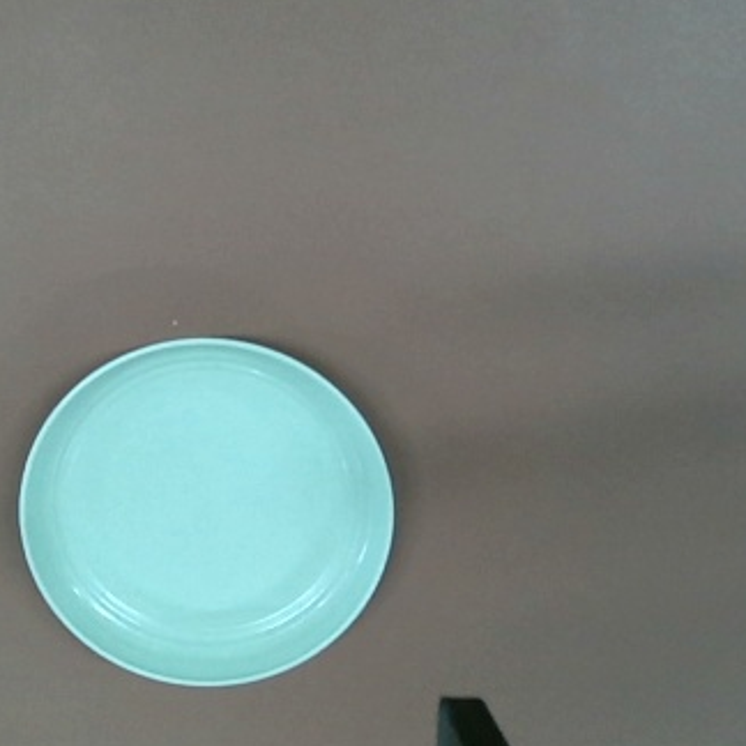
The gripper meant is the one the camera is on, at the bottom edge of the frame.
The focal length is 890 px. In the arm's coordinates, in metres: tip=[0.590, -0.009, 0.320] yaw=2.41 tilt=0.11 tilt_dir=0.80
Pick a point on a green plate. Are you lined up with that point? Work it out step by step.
Green plate: at (206, 512)
Where the gripper would land: (218, 372)
Error right in the picture ≈ -0.009 m
Error up in the picture ≈ -0.080 m
Picture right, in the arm's axes = (cos(yaw), sin(yaw)) = (cos(2.41), sin(2.41)) = (-0.744, 0.668)
Picture up, in the arm's axes = (-sin(yaw), cos(yaw)) = (-0.668, -0.744)
Move = error right * picture right + error up * picture up = -0.009 * (-0.744, 0.668) + (-0.080) * (-0.668, -0.744) = (0.060, 0.054) m
Target = tip + move = (0.590, -0.009) + (0.060, 0.054) = (0.650, 0.045) m
Length of the move = sqrt(0.060^2 + 0.054^2) = 0.081 m
Lined up (within 0.02 m)? 0.081 >= 0.02, so no
